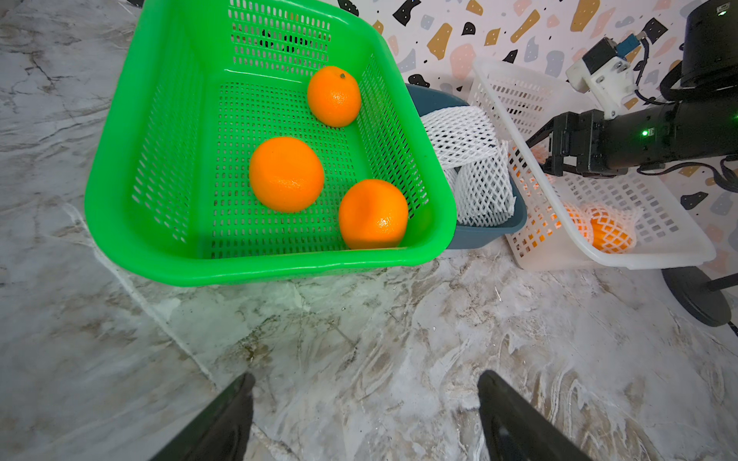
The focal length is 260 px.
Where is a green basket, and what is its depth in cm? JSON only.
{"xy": [224, 60], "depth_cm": 34.7}
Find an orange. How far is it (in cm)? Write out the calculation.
Pixel: (373, 212)
Endpoints: (338, 215), (408, 212)
Apparent size = √((408 − 338)² + (215 − 212)²) = 70 px
Real size ≈ 6.9 cm
Depth = focal length × real size / apparent size = 260 × 6.9 / 70 = 25.6 cm
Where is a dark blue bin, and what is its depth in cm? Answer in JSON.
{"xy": [431, 100], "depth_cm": 39.1}
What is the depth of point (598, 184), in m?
0.43
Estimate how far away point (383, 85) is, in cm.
31.7
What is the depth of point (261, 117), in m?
0.34
